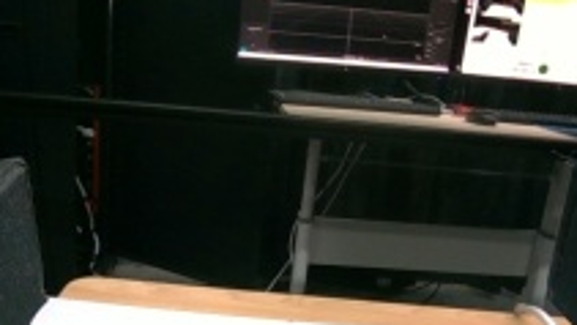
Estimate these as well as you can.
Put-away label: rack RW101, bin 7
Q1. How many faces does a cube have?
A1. Six faces

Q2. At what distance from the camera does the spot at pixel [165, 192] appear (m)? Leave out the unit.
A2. 2.13

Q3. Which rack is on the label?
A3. The label says rack RW101.

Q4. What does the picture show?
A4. A dim workspace with a desk holding lit screens and a keyboard, and a wooden surface in the foreground.

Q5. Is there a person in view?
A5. No, there is no person in view.

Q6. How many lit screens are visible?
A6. Two screens

